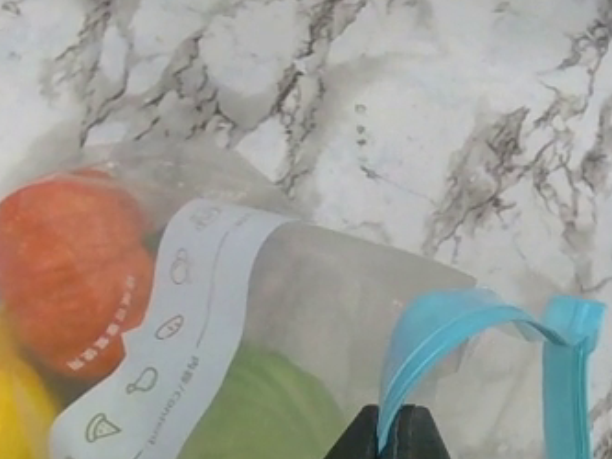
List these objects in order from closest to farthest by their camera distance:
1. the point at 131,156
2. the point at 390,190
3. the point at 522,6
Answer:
the point at 131,156 < the point at 390,190 < the point at 522,6

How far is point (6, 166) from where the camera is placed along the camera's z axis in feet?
1.196

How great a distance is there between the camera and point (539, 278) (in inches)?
16.12

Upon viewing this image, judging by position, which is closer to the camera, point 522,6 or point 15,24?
point 15,24

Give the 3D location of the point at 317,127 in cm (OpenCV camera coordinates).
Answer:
(0.7, -5.0, 41.0)

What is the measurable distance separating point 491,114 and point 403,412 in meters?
0.334

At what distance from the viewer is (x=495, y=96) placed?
0.448 meters

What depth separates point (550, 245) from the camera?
0.418 meters

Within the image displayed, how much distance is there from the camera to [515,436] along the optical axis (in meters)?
0.369

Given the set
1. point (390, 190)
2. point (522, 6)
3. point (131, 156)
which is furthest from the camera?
point (522, 6)

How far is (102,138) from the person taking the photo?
38.0 centimetres

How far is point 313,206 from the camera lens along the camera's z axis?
0.393 metres

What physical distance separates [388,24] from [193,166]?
141mm

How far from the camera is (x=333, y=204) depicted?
1.297 ft

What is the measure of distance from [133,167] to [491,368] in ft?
0.626

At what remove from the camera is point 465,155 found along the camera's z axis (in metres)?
0.427

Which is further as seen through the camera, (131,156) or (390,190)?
(390,190)

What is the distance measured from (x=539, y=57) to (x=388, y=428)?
0.386m

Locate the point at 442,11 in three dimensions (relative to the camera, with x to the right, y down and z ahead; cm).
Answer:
(7.8, -12.3, 46.1)

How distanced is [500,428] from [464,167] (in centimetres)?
14.0

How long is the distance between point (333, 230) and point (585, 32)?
22.7 centimetres

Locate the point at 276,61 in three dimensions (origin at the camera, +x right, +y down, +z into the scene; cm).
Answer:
(-1.3, -8.3, 42.0)

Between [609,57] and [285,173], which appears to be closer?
[285,173]
